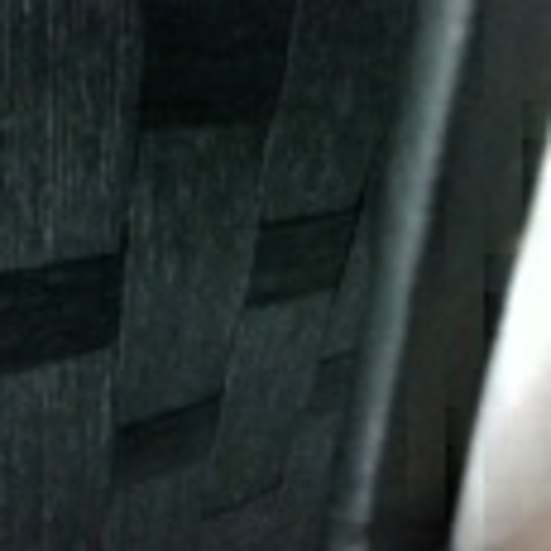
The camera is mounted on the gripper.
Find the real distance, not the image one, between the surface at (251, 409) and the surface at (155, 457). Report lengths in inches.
Roughly 1.3 in.

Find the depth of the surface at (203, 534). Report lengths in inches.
That's 10.5 in.

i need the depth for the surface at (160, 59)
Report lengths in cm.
Roughly 15.4 cm from the viewpoint.

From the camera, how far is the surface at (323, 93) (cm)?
Roughly 18.0 cm.

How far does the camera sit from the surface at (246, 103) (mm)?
170 mm or so.

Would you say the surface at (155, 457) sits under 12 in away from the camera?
yes

